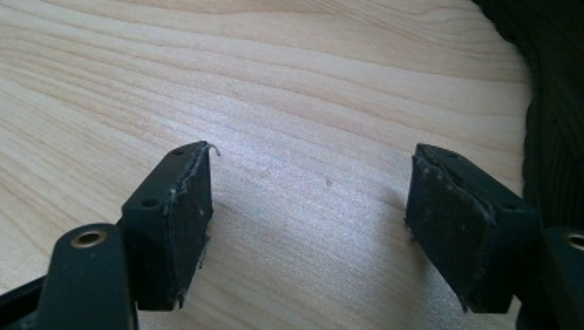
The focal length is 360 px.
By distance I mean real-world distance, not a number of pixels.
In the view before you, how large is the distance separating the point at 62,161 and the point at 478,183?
118mm

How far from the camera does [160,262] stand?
0.216 feet

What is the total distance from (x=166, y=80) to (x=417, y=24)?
102mm

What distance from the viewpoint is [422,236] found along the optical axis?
9.5 centimetres

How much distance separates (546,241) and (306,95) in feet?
0.278

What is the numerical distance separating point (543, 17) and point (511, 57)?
17 millimetres

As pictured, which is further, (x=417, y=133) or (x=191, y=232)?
(x=417, y=133)

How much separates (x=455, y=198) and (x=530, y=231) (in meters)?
0.014

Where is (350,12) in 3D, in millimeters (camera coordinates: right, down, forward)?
(24, -64, 149)

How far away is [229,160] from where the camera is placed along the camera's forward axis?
0.115 metres

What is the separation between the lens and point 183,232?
2.84 inches

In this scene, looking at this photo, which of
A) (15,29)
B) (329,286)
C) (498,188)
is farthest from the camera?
(15,29)

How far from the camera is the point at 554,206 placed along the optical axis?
0.318 ft

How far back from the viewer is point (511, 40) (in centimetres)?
14.4

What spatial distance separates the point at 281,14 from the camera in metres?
0.148

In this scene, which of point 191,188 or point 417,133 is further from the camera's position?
point 417,133

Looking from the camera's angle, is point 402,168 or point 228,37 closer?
point 402,168

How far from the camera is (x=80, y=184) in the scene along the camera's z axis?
0.109 m

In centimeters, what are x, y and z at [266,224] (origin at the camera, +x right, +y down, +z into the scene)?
(-0.8, 1.7, 10.6)

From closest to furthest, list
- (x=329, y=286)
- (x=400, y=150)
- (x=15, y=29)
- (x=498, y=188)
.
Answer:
(x=498, y=188)
(x=329, y=286)
(x=400, y=150)
(x=15, y=29)

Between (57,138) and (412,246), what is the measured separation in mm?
117

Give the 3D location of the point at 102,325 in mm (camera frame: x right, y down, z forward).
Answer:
(-25, 21, 46)

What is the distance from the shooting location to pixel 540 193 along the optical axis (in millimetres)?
102
